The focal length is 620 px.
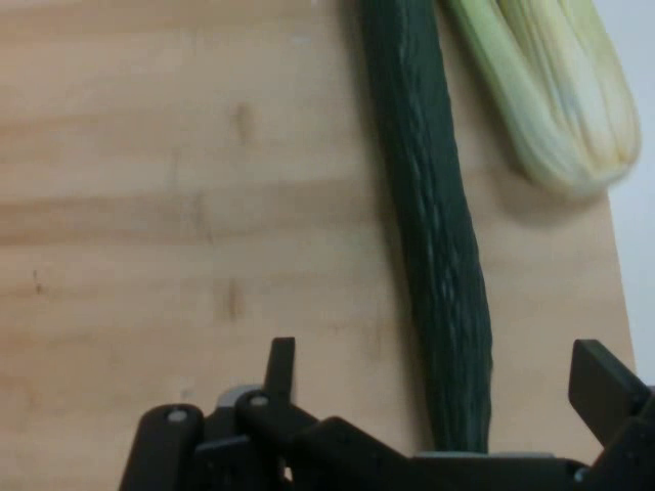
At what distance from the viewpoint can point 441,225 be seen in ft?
0.947

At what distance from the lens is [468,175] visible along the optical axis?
1.063ft

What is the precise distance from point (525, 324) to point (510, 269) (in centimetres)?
2.8

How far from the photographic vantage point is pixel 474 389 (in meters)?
0.286

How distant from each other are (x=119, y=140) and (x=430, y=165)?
171 millimetres

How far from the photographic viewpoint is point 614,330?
1.000ft

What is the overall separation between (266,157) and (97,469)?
18.0cm

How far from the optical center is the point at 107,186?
0.338 m

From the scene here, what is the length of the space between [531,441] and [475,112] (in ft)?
0.554

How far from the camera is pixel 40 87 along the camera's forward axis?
35.2 cm

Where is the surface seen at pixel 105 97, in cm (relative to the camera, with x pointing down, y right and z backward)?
(-8.2, -12.4, -34.8)

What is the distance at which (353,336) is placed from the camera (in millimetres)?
313

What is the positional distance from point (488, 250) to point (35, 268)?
23.8 cm

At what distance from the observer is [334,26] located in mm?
346

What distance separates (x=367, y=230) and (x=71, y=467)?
19.1cm

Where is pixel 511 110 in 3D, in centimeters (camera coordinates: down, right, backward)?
(-6.6, 9.0, -30.5)

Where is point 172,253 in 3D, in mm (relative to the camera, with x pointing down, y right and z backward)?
(4, -82, -328)

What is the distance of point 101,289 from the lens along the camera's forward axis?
32.7 cm
